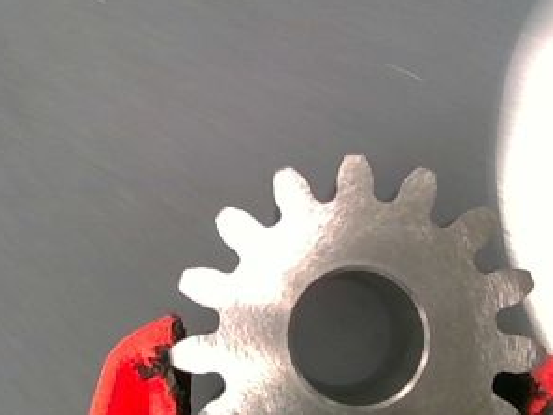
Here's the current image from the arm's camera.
3D dist the spot at (522, 288) to the spot at (15, 227) - 3.5 inches.
distance from the spot at (161, 288) to the spot at (286, 128) - 1.4 inches.
the spot at (109, 322) depth value - 5.1 inches.
